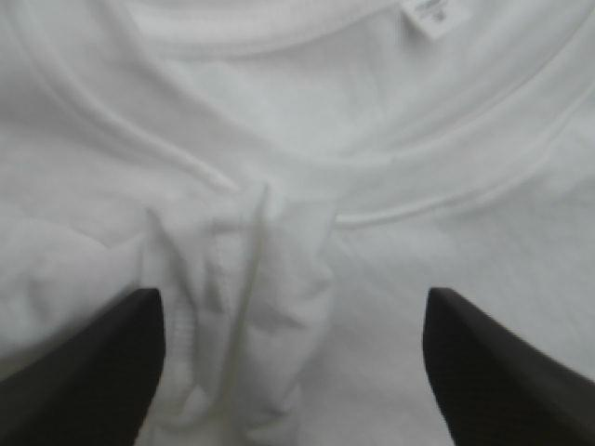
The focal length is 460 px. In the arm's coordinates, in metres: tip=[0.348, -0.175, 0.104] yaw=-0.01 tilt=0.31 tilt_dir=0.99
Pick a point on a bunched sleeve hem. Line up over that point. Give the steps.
Bunched sleeve hem: pixel (250, 252)
Where the gripper would land: (299, 320)
Gap right in the picture ≈ -0.012 m
Gap up in the picture ≈ 0.018 m
Picture right, in the arm's axes = (cos(yaw), sin(yaw)) = (cos(-0.01), sin(-0.01)) = (1.000, -0.010)
Picture up, in the arm's axes = (-sin(yaw), cos(yaw)) = (0.010, 1.000)
Move = gap right × picture right + gap up × picture up = -0.012 × (1.000, -0.010) + 0.018 × (0.010, 1.000) = (-0.012, 0.018) m
New position = tip + move = (0.348, -0.175) + (-0.012, 0.018) = (0.336, -0.157) m
Length of the move = √((-0.012)² + 0.018²) = 0.022 m
Lined up before the move (within 0.02 m)? 0.022 ≥ 0.02, so no
